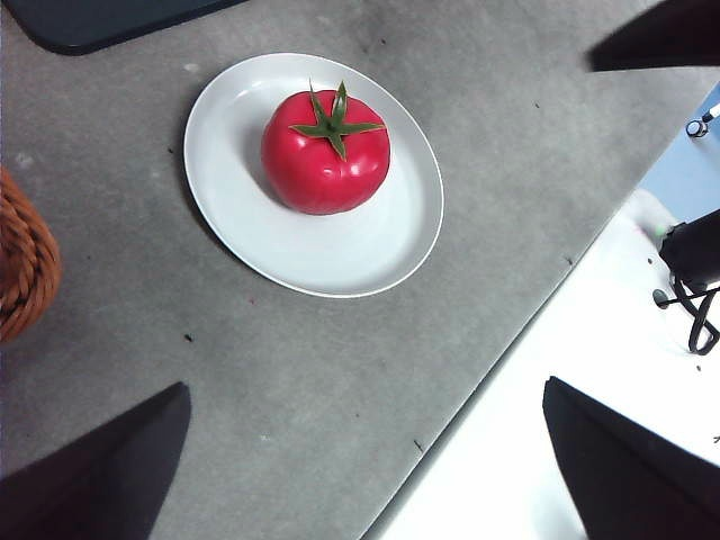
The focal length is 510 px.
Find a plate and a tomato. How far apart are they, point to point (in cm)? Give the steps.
Plate: at (235, 213), depth ≈ 32.6 cm
Tomato: at (325, 152), depth ≈ 30.3 cm
Offset in the image plane ≈ 6.8 cm
Depth offset = 32.6 − 30.3 = 2.3 cm
Distance = √(offset in the image plane² + depth offset²) = √(6.8² + 2.3²) = 7.2 cm
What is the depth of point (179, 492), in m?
0.268
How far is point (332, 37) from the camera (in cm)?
41.9
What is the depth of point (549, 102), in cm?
51.2
